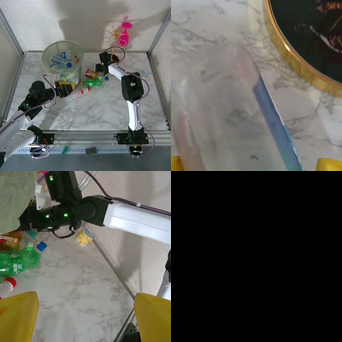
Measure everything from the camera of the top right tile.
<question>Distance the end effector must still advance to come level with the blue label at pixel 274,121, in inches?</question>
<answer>1.8 in.</answer>
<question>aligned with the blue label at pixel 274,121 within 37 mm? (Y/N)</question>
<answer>Y.</answer>
